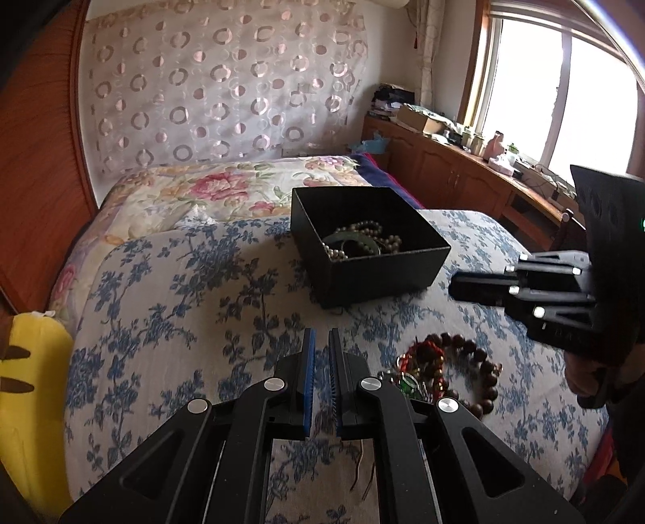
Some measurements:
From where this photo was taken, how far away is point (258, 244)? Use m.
about 0.271 m
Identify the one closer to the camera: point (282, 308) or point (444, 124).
point (282, 308)
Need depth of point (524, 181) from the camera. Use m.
about 1.121 m
